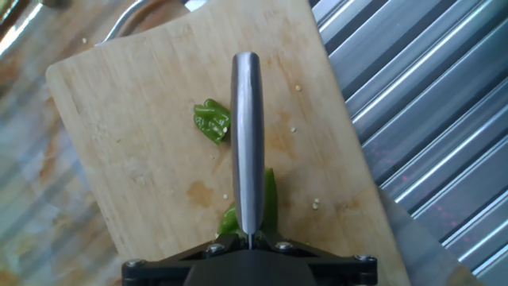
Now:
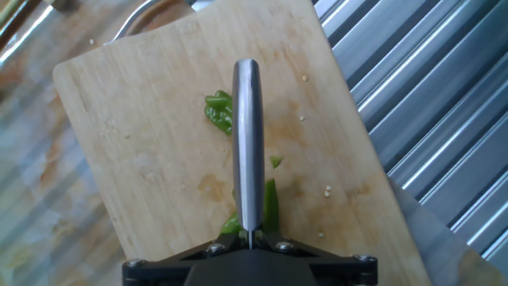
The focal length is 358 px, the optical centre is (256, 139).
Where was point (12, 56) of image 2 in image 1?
[7, 53]
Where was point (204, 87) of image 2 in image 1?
[194, 94]
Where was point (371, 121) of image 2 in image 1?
[365, 134]
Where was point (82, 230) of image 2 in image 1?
[79, 225]
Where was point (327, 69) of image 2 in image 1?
[322, 79]
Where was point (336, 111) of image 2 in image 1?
[329, 123]
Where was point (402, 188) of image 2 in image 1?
[395, 202]
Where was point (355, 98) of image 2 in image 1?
[350, 109]
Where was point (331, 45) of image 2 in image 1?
[328, 53]
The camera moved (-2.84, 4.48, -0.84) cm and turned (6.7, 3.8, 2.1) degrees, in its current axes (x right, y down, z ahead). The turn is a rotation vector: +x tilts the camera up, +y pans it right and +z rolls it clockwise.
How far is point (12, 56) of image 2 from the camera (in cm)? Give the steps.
Same point in image 1: (7, 53)
Lens distortion: small
Corrected for the turn = (7, 53) rotated by (-6.7, -3.8, -2.1) degrees = (-27, 103)
Disparity in y = 103 - 56 = 47 px
Pixels from centre = 103 - 139 = -36 px
Depth = (focal length * move down - pixels from centre * move ahead) / disparity = (358 * 4.48 - (-36) * (-0.84)) / 47 = (1603.84 - 30.24) / 47 = 1573.6 / 47 = 33.5 cm
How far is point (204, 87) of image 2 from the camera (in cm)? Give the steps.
Same point in image 1: (194, 94)
Lens distortion: small
Corrected for the turn = (194, 94) rotated by (-6.7, -3.8, -2.1) degrees = (169, 139)
Disparity in y = 139 - 87 = 52 px
Pixels from centre = 139 - 139 = 0 px
Depth = (focal length * move down - pixels from centre * move ahead) / disparity = (358 * 4.48 - 0 * (-0.84)) / 52 = (1603.84 - 0) / 52 = 1603.84 / 52 = 30.8 cm
